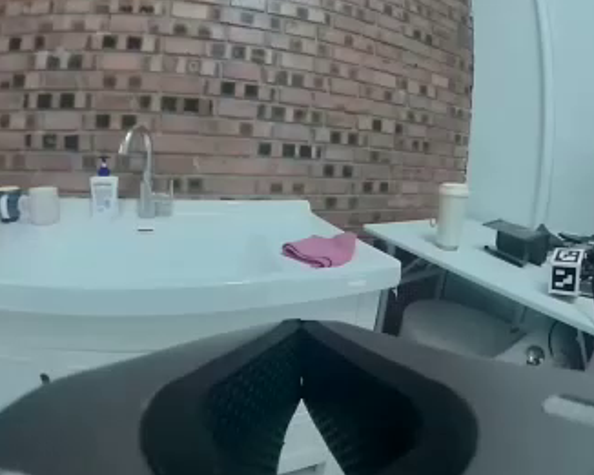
Is the spot at (500, 124) or is the spot at (403, 20) the farther one from the camera?
spot at (500, 124)
What's the camera depth reading for the spot at (327, 303) (cm)? Leave out the unit.
51.9
Which is nearer in depth, the spot at (228, 75) or the spot at (445, 170)?
spot at (228, 75)
How far into the scene is the spot at (359, 233), counting from the camera (cm)? Leave out the unit.
110.0
I'd like the distance from the camera to the spot at (314, 277). (in cm) Leave out the unit.
45.3
Tell me how far it is between the spot at (228, 75) and the spot at (314, 277). (in cm) Leave out the unit.
67.8
